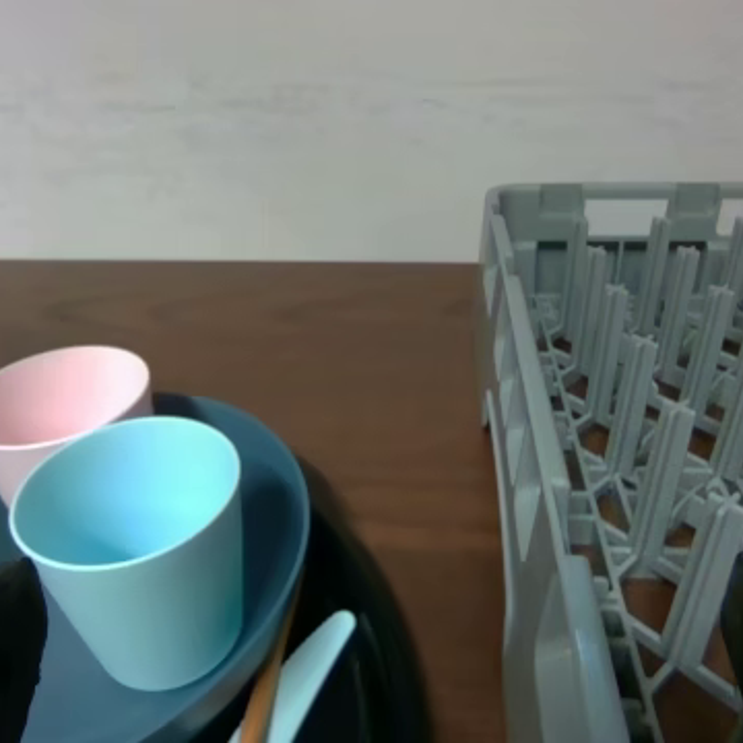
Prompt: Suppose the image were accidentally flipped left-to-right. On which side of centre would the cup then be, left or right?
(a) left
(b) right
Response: (b)

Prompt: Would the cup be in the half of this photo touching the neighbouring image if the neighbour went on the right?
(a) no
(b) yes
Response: (a)

